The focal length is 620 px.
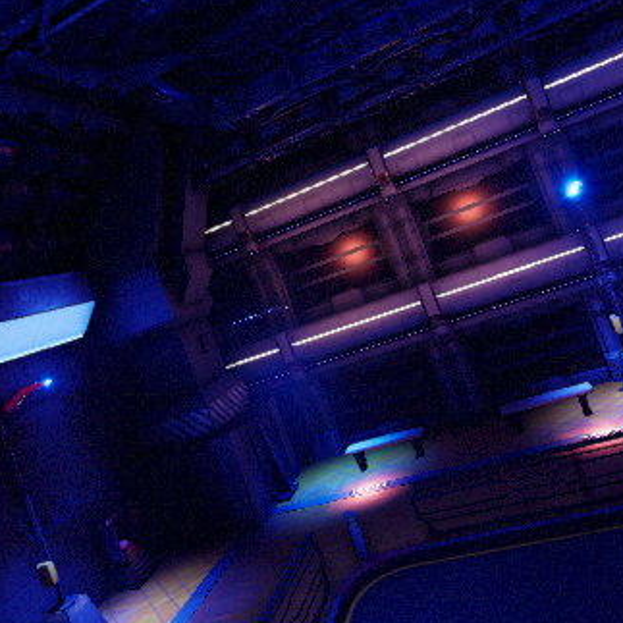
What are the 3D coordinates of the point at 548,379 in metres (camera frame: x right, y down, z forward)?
(7.37, 2.04, 20.06)

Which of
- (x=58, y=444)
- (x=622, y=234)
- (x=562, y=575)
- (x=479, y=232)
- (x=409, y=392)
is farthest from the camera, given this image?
(x=409, y=392)

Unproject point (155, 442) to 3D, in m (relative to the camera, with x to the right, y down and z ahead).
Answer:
(-4.89, 4.01, 19.16)

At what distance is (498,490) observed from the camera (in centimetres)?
1502

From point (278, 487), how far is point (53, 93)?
13.2 meters

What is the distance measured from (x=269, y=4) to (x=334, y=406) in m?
14.3

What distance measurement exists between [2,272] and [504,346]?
15323mm

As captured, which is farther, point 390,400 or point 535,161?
point 390,400

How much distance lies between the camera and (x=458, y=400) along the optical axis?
2072 cm

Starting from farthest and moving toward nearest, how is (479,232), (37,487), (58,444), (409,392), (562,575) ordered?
(409,392), (479,232), (58,444), (37,487), (562,575)

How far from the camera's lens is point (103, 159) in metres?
17.1

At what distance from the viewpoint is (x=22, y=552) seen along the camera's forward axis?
14.8m

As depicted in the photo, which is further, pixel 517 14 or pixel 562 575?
pixel 517 14

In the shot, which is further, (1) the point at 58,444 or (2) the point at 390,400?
(2) the point at 390,400

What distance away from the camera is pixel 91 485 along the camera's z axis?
693 inches

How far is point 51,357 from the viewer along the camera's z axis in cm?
1759

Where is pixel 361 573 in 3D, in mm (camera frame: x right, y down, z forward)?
(1010, 5487, 13527)

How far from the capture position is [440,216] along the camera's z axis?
2034cm

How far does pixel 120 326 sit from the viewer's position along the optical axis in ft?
61.9

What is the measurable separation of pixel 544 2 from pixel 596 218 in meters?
6.56

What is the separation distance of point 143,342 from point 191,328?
1562 millimetres

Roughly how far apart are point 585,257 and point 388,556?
10.3m

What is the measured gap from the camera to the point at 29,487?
15562 mm
